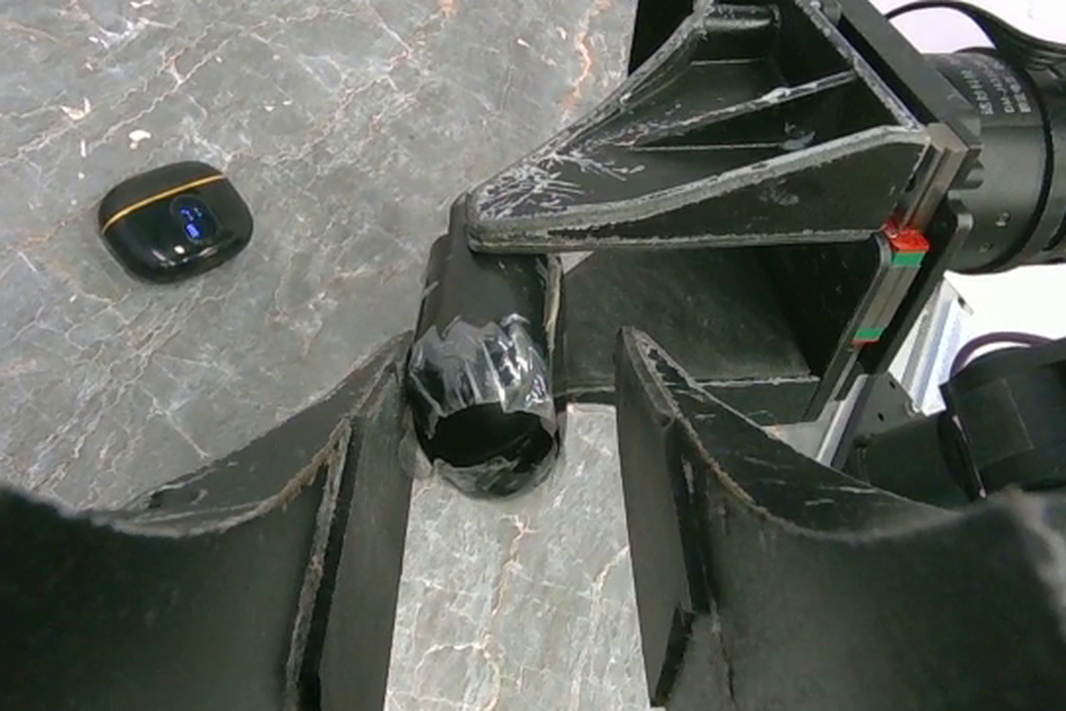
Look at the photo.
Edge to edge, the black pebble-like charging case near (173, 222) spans 52mm.
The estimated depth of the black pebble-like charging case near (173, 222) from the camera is 289mm.
